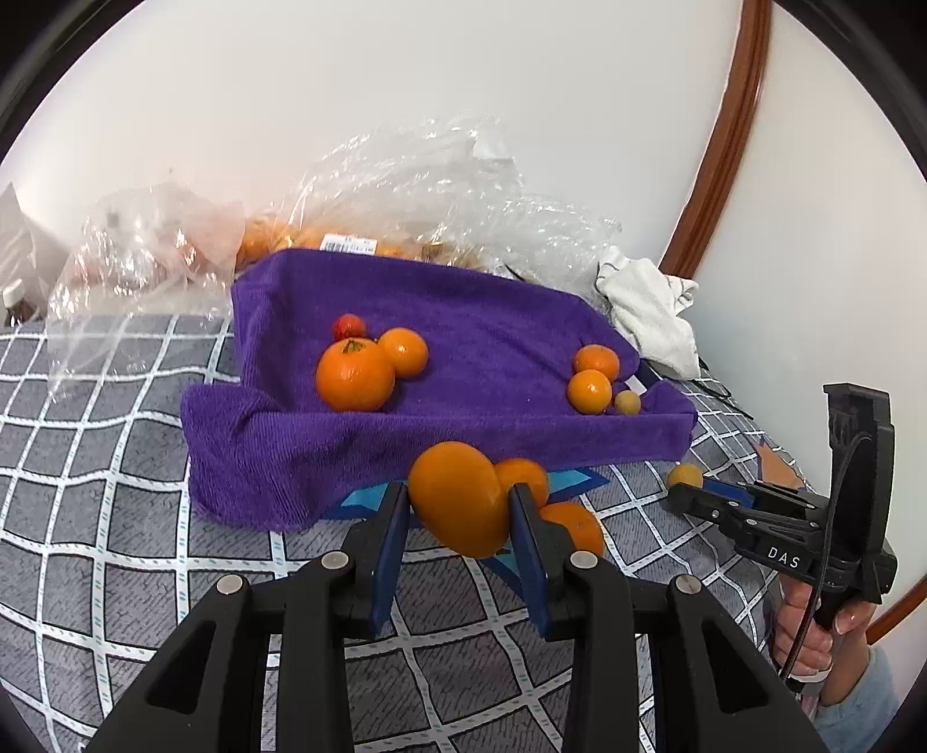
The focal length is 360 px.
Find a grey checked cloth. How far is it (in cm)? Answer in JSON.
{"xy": [429, 670], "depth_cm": 10.3}
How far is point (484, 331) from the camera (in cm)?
30.9
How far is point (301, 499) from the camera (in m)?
0.130
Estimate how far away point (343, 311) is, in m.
0.261
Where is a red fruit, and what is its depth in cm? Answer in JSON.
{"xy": [349, 325], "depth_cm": 22.0}
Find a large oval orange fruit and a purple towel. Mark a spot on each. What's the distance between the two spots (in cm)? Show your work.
Large oval orange fruit: at (455, 492), depth ≈ 10.7 cm
Purple towel: at (272, 456), depth ≈ 12.0 cm
Difference in the image plane ≈ 6.9 cm
Depth difference = 12.0 - 10.7 = 1.3 cm
Distance = sqrt(difference in the image plane^2 + depth difference^2) = sqrt(6.9^2 + 1.3^2) = 7.0 cm
